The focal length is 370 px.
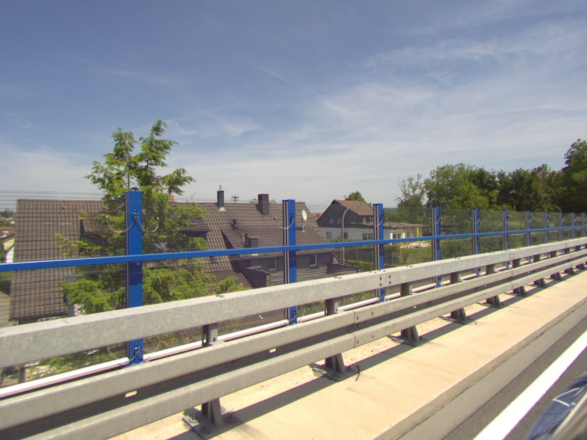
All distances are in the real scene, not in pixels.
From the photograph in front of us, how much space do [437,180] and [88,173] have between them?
80.9m

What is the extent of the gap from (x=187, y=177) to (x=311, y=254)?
61.6 ft

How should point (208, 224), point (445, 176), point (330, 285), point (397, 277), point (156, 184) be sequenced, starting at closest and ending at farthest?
point (156, 184), point (330, 285), point (208, 224), point (397, 277), point (445, 176)

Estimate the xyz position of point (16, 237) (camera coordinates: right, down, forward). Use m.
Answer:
(-14.97, 0.91, 19.09)

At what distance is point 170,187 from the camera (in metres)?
8.94

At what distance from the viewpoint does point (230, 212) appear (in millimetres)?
27475

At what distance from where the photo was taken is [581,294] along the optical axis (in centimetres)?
722

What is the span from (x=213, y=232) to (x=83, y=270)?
52.8 feet

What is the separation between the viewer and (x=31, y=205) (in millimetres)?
20737

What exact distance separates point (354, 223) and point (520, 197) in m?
22.8

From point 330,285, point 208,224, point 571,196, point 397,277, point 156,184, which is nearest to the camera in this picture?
point 156,184

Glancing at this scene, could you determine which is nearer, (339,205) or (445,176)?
(339,205)

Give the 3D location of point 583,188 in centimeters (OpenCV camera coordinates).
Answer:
(3868, -405, 5309)

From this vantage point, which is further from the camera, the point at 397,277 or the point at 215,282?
the point at 397,277

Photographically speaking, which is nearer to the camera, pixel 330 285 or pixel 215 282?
pixel 215 282

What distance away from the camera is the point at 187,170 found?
867cm

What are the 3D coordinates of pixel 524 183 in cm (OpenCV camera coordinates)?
(2660, -412, 4536)

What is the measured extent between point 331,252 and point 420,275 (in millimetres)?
13814

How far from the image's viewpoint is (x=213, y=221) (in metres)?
26.1

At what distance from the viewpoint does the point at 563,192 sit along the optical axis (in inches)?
2206

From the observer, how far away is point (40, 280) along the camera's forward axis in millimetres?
17972

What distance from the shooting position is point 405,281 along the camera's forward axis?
133 ft

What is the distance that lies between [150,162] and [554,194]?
56604 mm
